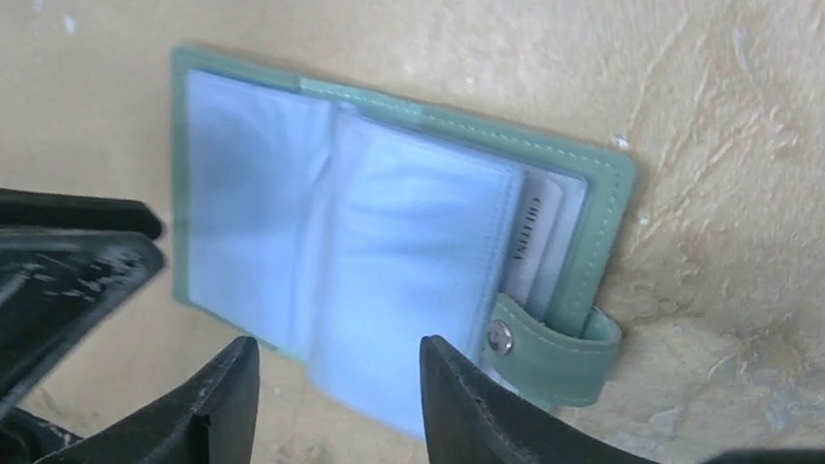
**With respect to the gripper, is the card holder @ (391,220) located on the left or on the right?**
Right.

